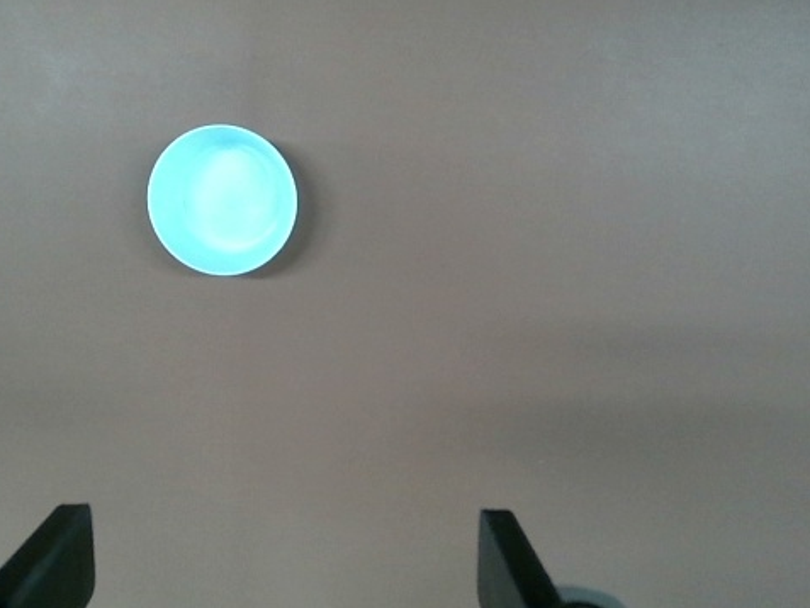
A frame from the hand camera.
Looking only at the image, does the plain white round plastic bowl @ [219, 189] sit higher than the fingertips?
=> Yes.
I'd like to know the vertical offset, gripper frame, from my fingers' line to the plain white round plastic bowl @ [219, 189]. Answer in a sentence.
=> Jog 94 millimetres up.
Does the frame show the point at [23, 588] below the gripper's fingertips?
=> Yes.
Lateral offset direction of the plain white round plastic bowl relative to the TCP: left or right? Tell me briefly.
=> Going by the photo, left.
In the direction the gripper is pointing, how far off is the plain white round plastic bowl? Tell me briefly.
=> 412 millimetres in the pointing direction.
